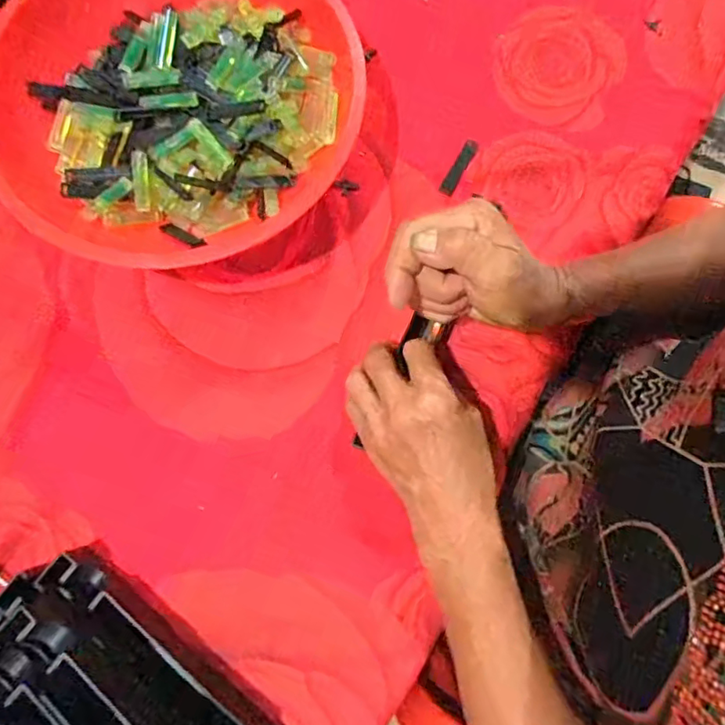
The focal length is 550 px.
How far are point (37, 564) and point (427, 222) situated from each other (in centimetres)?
32.7

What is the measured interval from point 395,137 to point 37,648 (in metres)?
0.40

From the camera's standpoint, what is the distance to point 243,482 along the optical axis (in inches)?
14.68

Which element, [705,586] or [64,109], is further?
[64,109]

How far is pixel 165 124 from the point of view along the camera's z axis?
0.40 m

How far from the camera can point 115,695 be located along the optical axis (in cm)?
32.3

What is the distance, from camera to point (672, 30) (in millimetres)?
435

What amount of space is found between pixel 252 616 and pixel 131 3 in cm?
44.4

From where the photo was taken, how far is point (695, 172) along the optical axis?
758mm

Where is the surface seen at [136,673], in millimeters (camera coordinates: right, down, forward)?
(-131, 180, 333)

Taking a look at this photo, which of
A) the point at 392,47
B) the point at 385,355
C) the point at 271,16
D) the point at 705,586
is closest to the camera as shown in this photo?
the point at 705,586

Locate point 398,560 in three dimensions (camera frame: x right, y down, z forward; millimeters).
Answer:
(23, 125, 357)

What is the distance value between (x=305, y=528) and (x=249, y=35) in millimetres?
347

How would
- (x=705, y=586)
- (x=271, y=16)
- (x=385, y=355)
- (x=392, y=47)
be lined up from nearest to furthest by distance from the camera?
(x=705, y=586), (x=385, y=355), (x=271, y=16), (x=392, y=47)

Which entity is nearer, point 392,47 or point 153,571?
point 153,571

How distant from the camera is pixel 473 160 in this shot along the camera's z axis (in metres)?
0.42

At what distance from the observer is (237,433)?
378 millimetres

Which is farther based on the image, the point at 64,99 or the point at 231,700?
the point at 64,99

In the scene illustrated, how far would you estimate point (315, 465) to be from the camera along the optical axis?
37.1 centimetres

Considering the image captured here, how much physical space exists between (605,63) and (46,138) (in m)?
0.43

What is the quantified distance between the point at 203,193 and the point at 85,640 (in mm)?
290

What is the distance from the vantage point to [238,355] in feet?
1.27

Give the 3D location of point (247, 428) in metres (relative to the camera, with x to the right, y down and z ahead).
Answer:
(-0.077, 0.044, 0.378)
